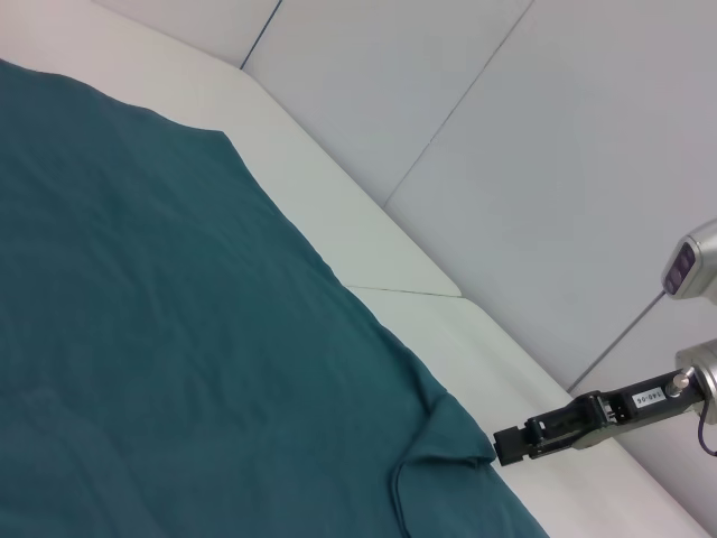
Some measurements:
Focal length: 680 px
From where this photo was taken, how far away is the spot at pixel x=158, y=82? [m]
About 0.842 m.
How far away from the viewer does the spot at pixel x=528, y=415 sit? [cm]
About 71.8 cm.
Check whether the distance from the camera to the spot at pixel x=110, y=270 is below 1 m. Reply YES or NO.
YES.
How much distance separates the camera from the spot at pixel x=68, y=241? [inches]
About 17.7 in.
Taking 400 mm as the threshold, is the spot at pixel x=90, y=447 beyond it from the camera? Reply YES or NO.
NO.
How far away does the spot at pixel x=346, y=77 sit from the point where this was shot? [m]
About 1.078 m.
